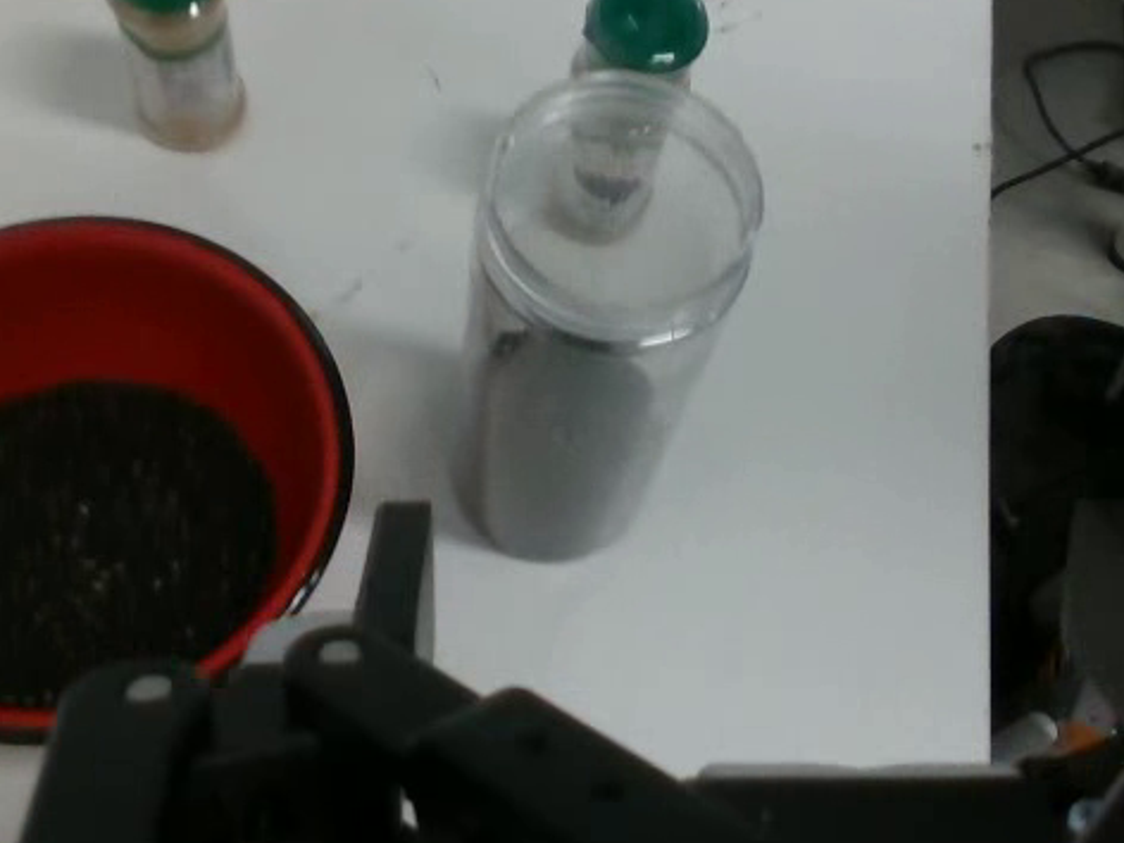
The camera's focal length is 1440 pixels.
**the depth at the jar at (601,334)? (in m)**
0.312 m

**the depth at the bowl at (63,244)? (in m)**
0.432 m

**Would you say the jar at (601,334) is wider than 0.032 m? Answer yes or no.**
yes

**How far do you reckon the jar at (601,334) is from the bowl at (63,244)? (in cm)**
19.7 cm

